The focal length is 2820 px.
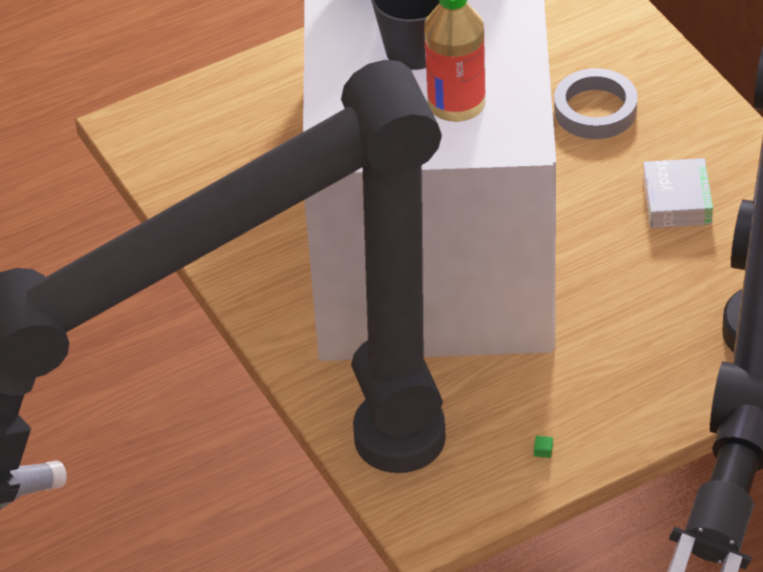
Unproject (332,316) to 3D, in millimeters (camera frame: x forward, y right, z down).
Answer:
(3220, -56, 34)

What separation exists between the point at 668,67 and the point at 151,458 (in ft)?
3.170

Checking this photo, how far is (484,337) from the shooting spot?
10.663 feet

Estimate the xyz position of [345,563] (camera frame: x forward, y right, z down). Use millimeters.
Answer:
(3870, -49, 382)

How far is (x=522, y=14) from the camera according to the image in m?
3.216

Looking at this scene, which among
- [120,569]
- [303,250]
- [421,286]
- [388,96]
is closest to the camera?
[388,96]

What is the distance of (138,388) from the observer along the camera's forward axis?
4106mm

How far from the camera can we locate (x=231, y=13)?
4.660 metres

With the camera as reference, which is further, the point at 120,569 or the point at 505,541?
the point at 120,569

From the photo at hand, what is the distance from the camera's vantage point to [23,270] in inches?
115.08

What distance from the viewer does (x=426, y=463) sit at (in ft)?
10.349

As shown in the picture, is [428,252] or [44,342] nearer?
[44,342]

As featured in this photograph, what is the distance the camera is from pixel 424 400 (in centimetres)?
308.7

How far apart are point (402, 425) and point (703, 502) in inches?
14.37

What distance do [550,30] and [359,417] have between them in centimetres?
72.0

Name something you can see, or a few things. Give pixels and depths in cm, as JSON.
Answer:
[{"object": "box", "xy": [677, 193], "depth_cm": 339.7}]

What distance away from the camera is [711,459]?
3968mm

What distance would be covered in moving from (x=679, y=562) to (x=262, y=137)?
3.020ft
